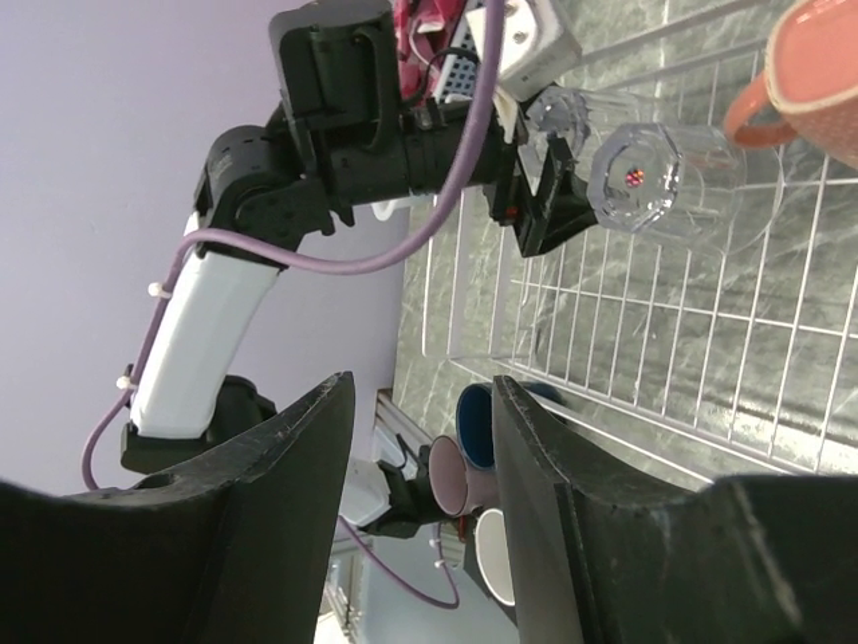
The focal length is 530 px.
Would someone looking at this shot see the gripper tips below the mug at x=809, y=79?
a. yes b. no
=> a
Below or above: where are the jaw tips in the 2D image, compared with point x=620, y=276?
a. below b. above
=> a
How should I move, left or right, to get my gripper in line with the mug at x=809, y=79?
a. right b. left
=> a
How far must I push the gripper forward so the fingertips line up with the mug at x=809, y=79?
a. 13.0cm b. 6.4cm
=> a
